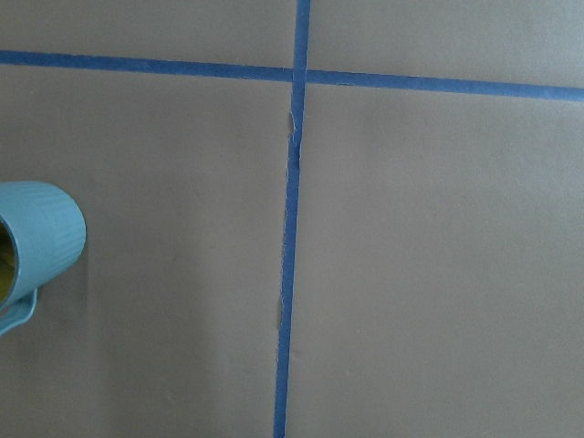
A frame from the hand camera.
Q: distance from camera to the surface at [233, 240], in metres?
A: approx. 0.339 metres
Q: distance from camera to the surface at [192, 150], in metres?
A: approx. 0.328 metres
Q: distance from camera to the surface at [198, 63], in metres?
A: approx. 0.320 metres
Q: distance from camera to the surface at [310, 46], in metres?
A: approx. 0.322 metres
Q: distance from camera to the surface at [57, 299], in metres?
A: approx. 0.338 metres
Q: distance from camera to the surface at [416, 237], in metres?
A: approx. 0.346 metres
